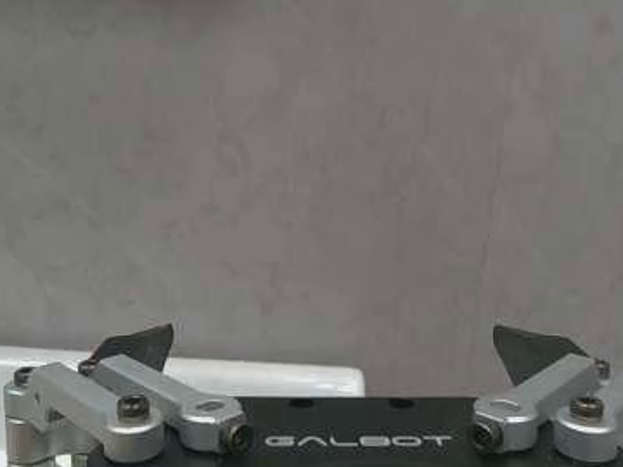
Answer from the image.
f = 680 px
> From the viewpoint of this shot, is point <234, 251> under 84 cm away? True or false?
True
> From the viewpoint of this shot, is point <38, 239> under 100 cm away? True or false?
True
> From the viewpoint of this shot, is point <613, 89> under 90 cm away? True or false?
True
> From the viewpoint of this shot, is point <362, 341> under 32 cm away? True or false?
False
